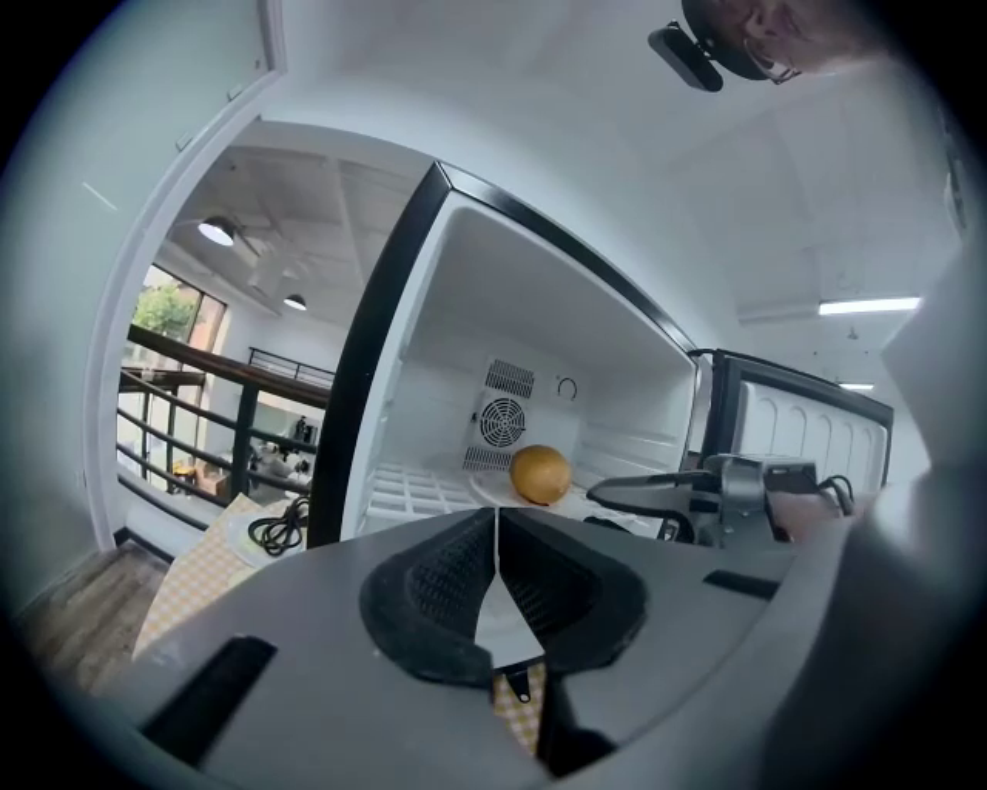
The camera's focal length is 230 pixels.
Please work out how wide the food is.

To grasp the food, the gripper must open about 7.3 centimetres.

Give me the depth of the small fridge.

The small fridge appears at a camera distance of 37.7 centimetres.

